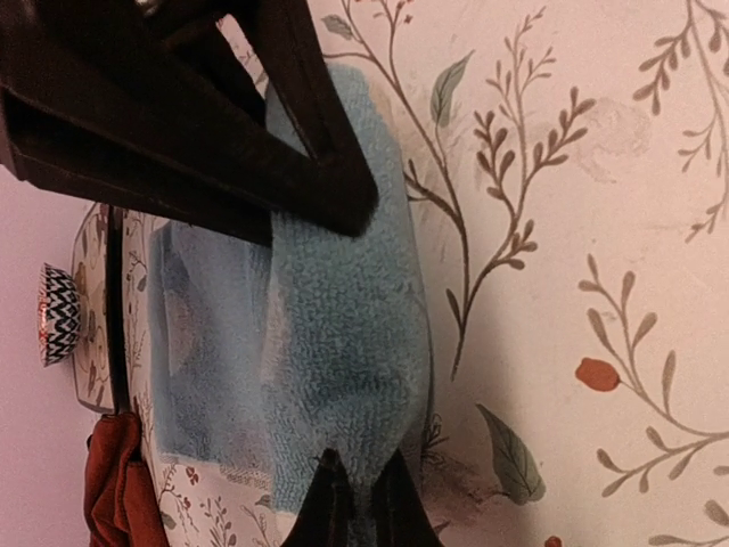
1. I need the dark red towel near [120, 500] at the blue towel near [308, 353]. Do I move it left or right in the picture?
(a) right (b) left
a
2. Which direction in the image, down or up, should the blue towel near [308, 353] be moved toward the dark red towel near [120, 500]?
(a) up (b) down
b
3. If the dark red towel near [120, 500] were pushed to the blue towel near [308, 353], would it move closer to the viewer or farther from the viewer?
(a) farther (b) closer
b
